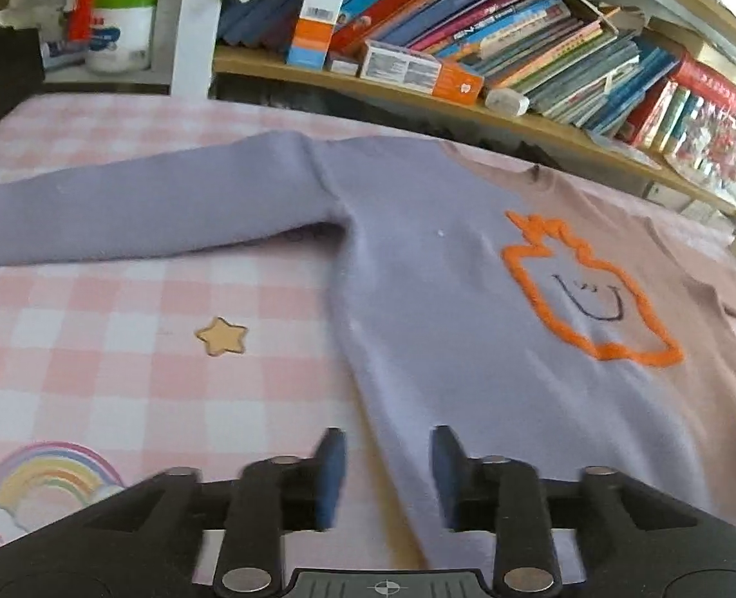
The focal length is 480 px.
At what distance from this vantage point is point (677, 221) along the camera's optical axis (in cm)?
59.0

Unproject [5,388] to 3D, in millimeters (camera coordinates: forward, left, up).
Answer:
(165, 161, -37)

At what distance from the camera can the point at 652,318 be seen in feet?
1.107

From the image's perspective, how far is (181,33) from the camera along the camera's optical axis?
398mm

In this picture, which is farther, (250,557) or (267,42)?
(267,42)

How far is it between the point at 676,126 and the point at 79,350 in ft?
2.859

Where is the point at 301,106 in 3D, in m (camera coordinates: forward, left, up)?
(0.561, 0.083, 0.239)

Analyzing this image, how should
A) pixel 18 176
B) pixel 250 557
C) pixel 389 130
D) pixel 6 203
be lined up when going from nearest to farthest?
pixel 250 557 < pixel 6 203 < pixel 18 176 < pixel 389 130

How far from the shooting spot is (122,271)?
23.9 cm

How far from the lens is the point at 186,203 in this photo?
29.8 centimetres

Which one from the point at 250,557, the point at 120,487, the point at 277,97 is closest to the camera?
the point at 250,557

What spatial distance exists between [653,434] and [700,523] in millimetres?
209

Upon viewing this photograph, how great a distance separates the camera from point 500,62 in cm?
55.8

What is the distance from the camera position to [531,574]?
0.058 m

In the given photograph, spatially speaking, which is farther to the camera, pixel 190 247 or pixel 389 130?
pixel 389 130

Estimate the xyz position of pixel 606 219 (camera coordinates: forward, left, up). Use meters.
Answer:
(0.468, -0.254, 0.088)

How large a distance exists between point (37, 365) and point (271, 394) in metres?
0.112

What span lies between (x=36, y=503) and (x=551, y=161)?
82.8 centimetres

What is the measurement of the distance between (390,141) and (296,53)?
0.154m

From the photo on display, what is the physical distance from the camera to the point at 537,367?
25.3 cm

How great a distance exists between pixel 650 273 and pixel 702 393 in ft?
0.517

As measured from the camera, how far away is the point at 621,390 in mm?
259

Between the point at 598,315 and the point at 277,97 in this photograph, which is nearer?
the point at 598,315
